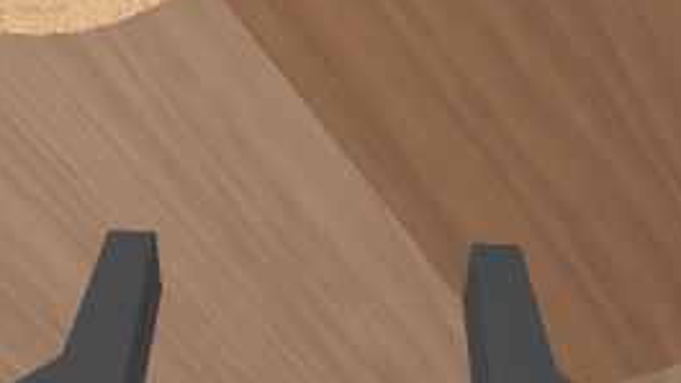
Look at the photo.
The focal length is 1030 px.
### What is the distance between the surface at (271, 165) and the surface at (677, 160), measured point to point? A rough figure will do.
About 9 cm, straight-line.

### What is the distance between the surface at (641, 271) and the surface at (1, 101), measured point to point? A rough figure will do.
About 15 cm, straight-line.

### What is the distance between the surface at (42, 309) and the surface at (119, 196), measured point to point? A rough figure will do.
About 5 cm, straight-line.

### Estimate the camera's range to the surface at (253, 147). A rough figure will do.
Roughly 23 cm from the viewpoint.

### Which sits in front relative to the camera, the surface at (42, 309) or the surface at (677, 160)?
Pretty sure it's the surface at (677, 160).

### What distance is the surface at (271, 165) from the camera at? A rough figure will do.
Close to 23 cm.

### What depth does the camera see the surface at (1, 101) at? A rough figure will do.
Depth: 22 cm.

